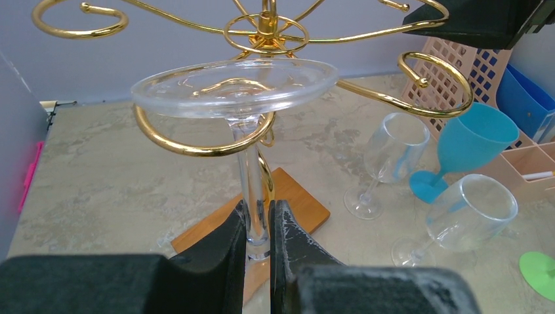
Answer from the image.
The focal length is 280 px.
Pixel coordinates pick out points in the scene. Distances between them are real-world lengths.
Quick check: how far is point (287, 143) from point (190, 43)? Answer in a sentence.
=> The segment joining point (287, 143) and point (190, 43) has a length of 28.9 centimeters.
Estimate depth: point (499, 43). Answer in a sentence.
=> Point (499, 43) lies at roughly 21.4 centimeters from the camera.
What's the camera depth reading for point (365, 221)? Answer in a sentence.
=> The scene depth at point (365, 221) is 46.0 centimeters.
